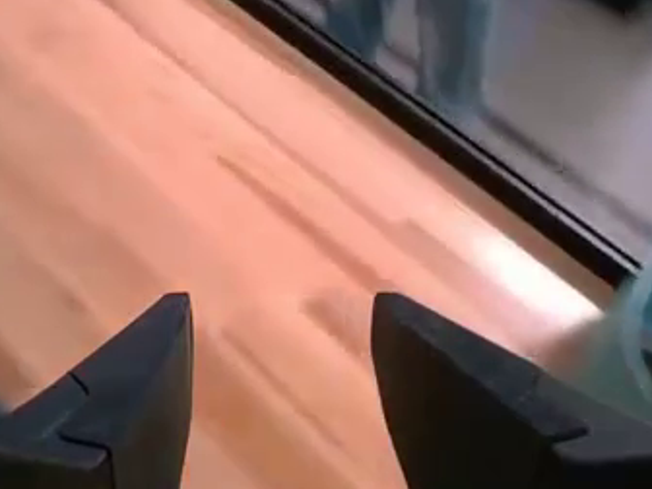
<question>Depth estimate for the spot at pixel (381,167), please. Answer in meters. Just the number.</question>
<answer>0.459</answer>
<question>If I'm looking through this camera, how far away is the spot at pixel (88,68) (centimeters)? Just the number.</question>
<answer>42.3</answer>
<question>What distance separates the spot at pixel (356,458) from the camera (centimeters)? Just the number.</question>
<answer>33.4</answer>
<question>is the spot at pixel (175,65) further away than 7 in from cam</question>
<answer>Yep.</answer>
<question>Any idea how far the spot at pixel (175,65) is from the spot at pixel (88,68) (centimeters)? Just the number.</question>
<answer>6.4</answer>
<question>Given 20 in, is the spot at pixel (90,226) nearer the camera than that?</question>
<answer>Yep.</answer>
